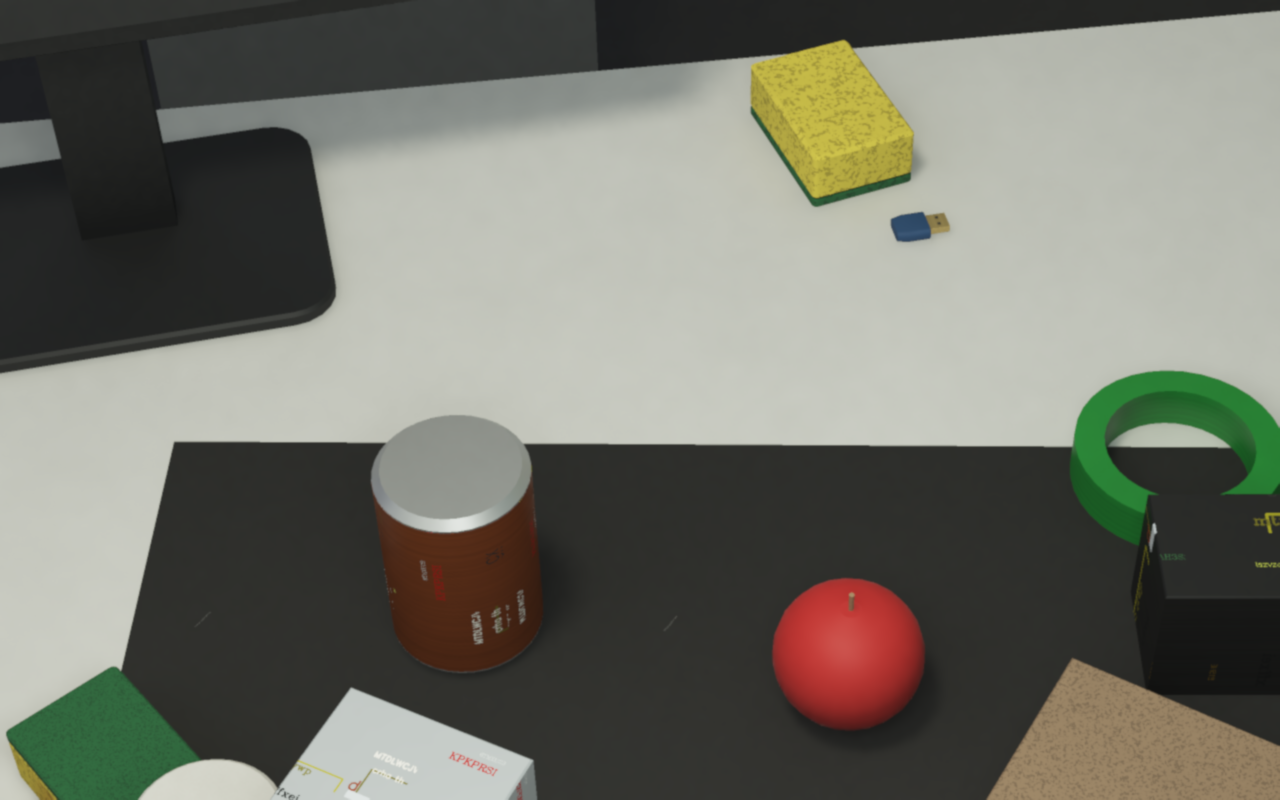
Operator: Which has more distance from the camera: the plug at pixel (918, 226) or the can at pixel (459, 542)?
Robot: plug
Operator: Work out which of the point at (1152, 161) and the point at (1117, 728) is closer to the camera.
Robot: point at (1117, 728)
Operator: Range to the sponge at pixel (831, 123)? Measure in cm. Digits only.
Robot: 140.7
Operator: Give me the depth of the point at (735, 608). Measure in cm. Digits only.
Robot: 120.2
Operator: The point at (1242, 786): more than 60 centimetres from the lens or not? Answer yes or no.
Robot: yes
